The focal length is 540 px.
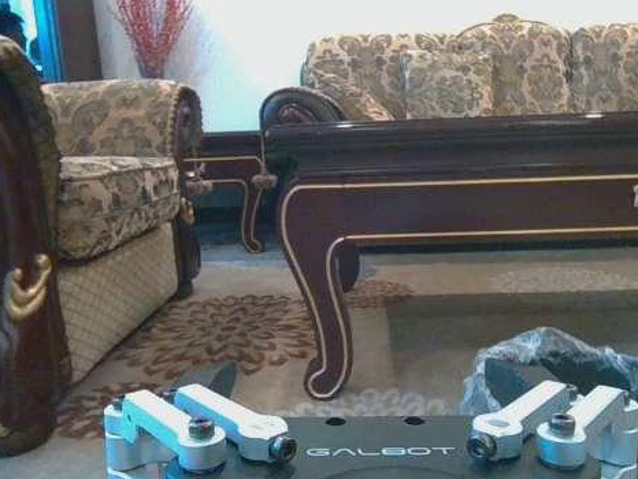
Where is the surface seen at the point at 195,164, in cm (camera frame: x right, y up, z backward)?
(-47.8, 28.8, -210.6)

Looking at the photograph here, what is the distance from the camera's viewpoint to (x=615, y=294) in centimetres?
152.9

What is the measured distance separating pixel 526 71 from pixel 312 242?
2.028 meters

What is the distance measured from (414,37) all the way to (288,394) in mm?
2055

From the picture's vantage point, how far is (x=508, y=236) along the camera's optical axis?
36.08 inches

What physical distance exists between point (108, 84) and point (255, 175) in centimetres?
71.5

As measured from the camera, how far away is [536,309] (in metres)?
1.448

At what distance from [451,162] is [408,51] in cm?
177.2

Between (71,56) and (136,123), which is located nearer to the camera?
(136,123)

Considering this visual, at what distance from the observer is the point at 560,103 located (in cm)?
253.6

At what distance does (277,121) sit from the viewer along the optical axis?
2.060m

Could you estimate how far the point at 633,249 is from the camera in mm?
2028

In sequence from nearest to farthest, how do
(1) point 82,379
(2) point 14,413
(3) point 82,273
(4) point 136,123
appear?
(2) point 14,413 < (3) point 82,273 < (1) point 82,379 < (4) point 136,123

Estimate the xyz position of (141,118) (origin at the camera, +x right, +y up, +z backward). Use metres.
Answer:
(-0.499, 0.341, -1.538)

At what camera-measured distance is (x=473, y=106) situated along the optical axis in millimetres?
2430

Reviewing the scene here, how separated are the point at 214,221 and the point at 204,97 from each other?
721 mm

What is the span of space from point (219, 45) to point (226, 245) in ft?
3.872

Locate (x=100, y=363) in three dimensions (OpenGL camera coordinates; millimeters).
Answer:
(-496, -282, -1235)

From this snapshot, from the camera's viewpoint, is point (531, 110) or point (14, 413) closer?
point (14, 413)

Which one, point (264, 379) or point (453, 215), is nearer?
point (453, 215)

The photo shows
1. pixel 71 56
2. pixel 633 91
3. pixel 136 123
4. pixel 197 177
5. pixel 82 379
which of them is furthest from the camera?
pixel 71 56

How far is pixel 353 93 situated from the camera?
7.193ft

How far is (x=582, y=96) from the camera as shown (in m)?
2.526
